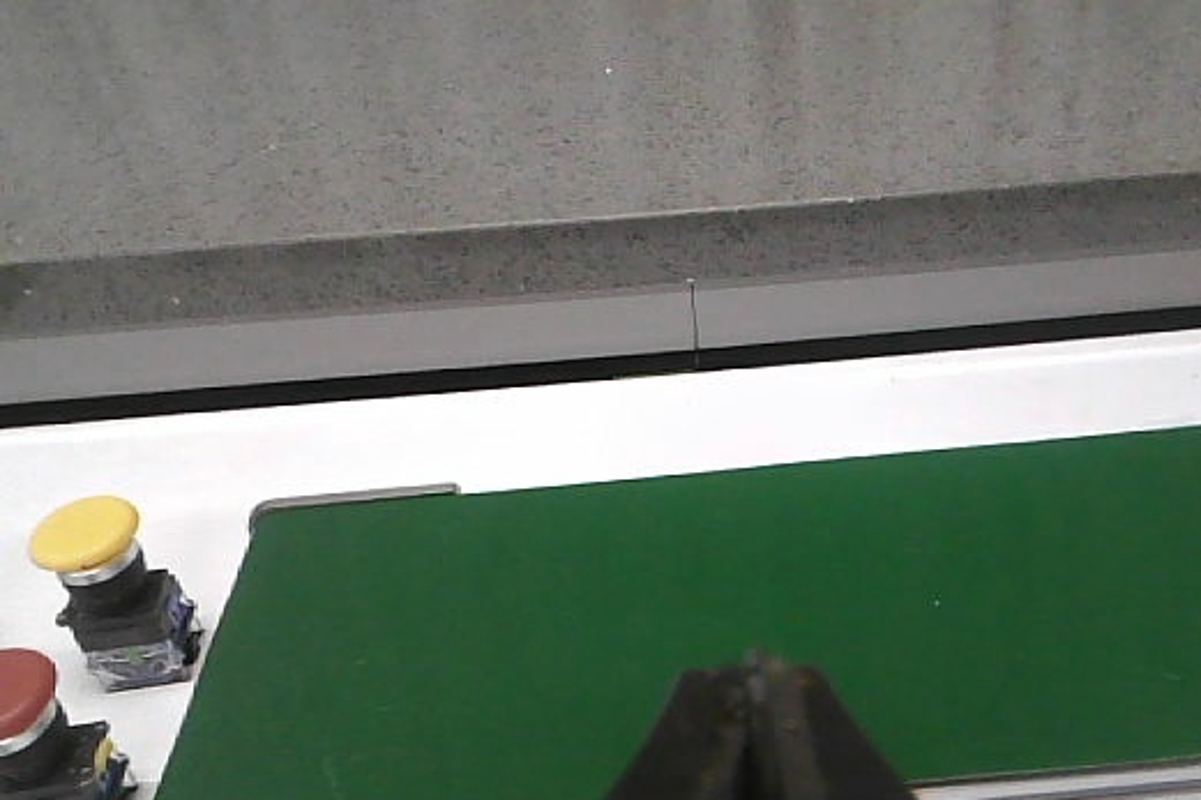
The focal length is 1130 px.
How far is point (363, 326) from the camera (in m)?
0.58
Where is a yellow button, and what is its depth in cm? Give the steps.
Position in the image: (88, 529)
Endpoints: (33, 533), (134, 533)
Apparent span = 134 − 33 = 101 px
Real span ≈ 3.7 cm
Depth = focal length × real span ÷ apparent span = 1130 × 3.7 ÷ 101 = 41.4 cm
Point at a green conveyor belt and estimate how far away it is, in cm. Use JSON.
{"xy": [432, 662], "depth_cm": 37.0}
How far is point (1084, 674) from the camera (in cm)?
35.3
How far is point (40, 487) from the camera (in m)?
0.56
